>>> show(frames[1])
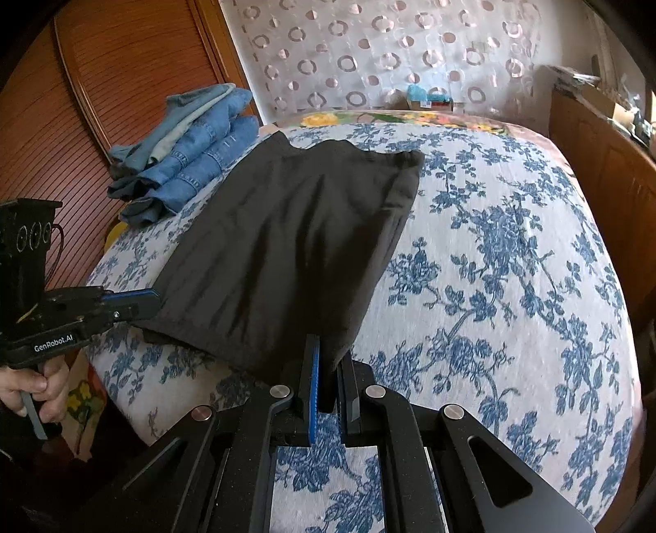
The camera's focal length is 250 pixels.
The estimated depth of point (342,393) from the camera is 88 mm.
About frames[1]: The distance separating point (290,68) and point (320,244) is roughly 2194 mm.
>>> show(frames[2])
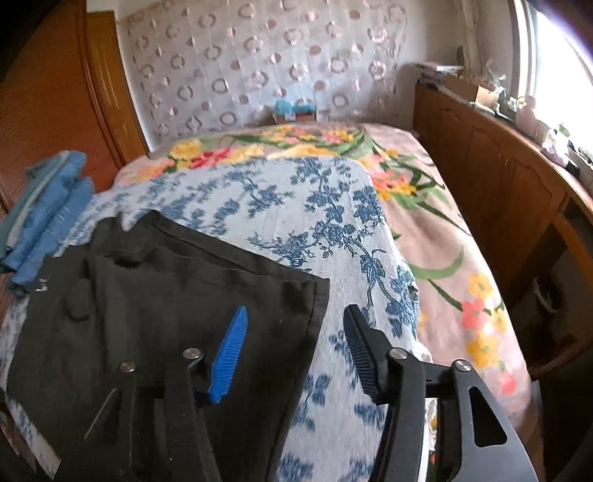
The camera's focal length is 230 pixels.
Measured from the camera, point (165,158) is 817 mm away.
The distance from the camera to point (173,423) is 43 mm.
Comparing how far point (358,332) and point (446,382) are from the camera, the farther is point (358,332).
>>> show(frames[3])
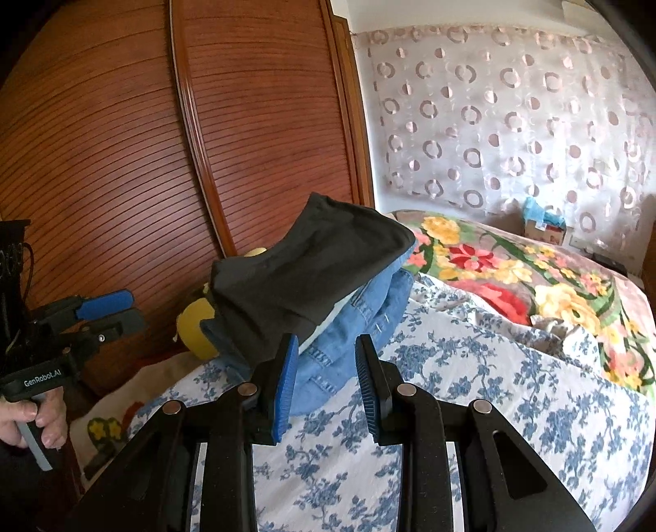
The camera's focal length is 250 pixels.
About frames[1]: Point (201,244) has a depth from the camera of 246 mm.
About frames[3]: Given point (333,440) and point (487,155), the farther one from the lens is point (487,155).
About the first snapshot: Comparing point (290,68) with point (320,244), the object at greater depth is point (290,68).
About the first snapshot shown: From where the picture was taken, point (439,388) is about 127 mm away.
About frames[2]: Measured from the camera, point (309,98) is 1465 mm away.
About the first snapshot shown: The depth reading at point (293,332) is 168 mm.
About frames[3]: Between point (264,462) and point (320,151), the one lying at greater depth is point (320,151).
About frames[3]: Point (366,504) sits 172 mm from the camera.
